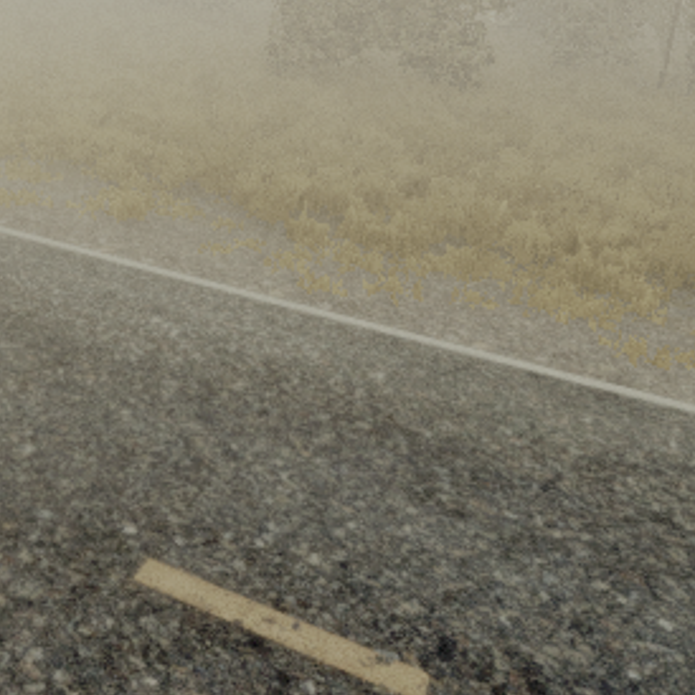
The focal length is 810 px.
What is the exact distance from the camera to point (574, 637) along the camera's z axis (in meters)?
4.70

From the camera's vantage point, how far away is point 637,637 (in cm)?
479

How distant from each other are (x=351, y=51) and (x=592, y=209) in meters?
7.86

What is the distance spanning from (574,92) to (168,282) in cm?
1361

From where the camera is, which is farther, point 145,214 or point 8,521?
point 145,214

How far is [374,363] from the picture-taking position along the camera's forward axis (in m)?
6.90

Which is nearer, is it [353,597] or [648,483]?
[353,597]

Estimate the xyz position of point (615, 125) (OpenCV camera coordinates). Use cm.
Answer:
(499, -435, 1623)

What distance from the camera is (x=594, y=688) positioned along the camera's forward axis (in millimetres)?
4454

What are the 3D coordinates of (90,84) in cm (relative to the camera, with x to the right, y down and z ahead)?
(-490, -502, 1441)

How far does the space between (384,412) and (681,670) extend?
2326mm

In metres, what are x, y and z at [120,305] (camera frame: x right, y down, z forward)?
(-2.03, -0.38, 7.07)

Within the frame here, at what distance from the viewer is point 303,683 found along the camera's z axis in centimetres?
411

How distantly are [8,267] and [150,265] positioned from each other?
4.69 feet

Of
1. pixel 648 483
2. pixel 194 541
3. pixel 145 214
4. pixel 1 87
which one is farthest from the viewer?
pixel 1 87

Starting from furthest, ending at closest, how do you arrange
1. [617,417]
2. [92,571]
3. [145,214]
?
[145,214]
[617,417]
[92,571]

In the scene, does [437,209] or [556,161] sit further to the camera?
[556,161]

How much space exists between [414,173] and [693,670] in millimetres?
8471

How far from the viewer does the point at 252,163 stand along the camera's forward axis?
39.1 ft

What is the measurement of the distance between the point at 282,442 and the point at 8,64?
1422 centimetres

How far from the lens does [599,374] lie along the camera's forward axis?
7707 millimetres

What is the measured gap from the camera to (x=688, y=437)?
6.72 m

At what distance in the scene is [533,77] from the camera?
19.8 metres
